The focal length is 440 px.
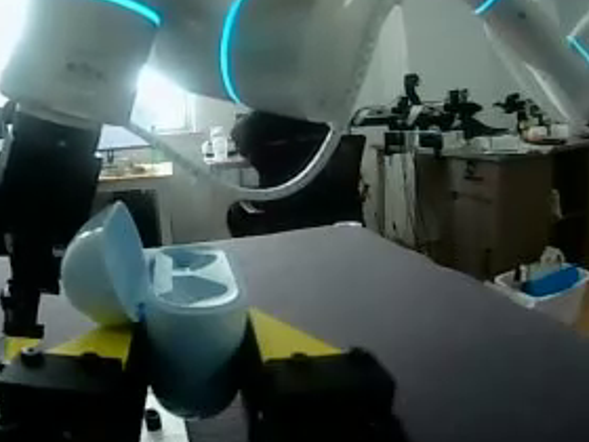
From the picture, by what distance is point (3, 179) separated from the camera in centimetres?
22.9

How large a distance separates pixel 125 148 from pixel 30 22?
2.293m

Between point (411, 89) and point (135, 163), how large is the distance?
1.536 metres

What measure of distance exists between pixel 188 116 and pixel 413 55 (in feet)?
5.189

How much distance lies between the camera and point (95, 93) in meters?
0.235

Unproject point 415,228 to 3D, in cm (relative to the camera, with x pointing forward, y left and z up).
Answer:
(228.0, -63.9, -5.3)

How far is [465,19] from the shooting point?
287.0 centimetres

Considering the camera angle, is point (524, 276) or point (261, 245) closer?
point (261, 245)

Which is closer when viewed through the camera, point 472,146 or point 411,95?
point 472,146

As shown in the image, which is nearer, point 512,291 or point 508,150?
point 512,291

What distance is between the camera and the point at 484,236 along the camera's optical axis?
1.731m

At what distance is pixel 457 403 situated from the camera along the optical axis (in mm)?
275

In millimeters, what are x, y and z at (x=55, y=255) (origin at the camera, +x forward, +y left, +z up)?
(263, 156, -28)

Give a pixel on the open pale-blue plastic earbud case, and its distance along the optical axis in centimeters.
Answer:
(169, 314), 9.9 centimeters

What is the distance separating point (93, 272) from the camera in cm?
9.2

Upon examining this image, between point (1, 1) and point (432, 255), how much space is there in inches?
118.97

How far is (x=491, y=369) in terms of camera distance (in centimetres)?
30.7

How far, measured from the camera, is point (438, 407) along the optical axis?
10.77 inches
